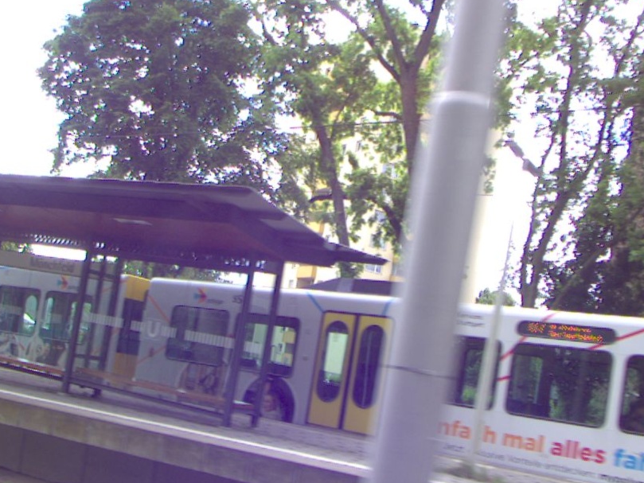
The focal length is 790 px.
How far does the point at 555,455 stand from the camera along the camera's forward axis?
1192 centimetres

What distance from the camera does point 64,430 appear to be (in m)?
9.71

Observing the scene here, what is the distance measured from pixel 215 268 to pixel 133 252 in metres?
1.78

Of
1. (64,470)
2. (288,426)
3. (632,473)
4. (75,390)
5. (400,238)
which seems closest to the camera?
(64,470)

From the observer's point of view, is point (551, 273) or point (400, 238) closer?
point (400, 238)

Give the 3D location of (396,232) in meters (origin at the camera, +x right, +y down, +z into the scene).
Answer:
(2.33, -0.22, 25.39)

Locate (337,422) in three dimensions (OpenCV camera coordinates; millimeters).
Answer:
(282, 3125, 13850)

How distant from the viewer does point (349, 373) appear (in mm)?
13999

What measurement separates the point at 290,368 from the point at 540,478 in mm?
7229

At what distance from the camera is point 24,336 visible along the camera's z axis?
18.2m

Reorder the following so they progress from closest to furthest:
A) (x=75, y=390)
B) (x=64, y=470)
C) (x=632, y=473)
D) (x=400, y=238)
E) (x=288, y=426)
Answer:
(x=64, y=470)
(x=632, y=473)
(x=288, y=426)
(x=75, y=390)
(x=400, y=238)

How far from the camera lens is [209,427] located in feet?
36.3

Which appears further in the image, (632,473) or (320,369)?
(320,369)

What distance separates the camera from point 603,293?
26.3 meters

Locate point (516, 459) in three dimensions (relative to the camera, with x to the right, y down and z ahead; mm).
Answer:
(3029, 3283, 12160)

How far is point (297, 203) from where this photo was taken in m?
25.0

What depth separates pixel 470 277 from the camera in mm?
3634

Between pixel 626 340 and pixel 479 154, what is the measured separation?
30.1 ft

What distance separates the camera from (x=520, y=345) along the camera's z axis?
41.3ft

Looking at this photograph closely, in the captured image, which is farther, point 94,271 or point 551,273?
point 551,273

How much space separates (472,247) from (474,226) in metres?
0.09

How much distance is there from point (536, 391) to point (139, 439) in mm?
7568

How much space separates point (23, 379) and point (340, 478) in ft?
30.8
